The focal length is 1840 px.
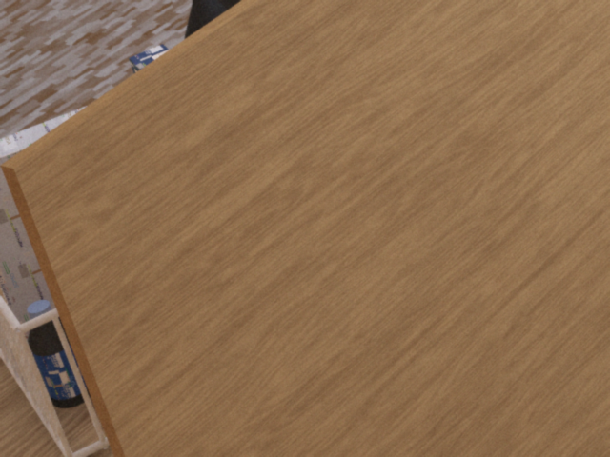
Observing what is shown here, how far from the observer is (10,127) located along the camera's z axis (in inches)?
205.09

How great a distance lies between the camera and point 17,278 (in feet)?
8.143

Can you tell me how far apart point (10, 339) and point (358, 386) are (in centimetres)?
51.2

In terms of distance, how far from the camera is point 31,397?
2.399 metres

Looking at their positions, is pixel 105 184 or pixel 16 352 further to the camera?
pixel 16 352

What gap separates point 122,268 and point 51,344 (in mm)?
595

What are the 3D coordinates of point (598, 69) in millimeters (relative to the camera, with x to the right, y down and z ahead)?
(369, -201, 2321)

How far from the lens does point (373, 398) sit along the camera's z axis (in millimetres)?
2111

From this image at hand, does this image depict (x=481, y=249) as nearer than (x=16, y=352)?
Yes

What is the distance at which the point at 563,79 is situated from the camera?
2.271 meters

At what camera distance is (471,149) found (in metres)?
2.161

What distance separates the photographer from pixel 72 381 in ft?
7.849

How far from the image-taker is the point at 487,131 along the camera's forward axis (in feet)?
7.146

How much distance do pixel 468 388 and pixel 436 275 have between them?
0.170 meters

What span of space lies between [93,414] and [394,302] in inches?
16.88

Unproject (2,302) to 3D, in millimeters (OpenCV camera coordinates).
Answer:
(-370, 90, 2257)

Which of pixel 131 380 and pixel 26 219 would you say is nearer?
pixel 26 219
